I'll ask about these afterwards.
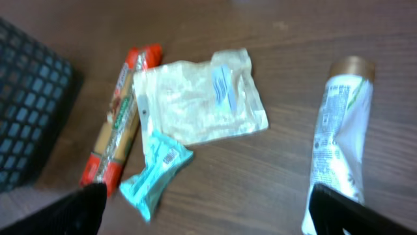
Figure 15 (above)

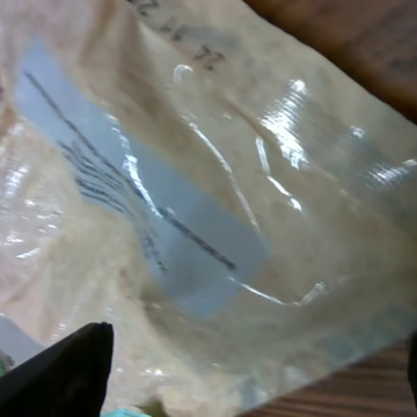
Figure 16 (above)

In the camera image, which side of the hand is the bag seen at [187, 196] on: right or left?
Left.

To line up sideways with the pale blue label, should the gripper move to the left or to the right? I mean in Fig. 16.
Left.

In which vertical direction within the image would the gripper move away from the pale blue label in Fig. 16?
Down.

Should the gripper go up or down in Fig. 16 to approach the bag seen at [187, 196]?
Up.

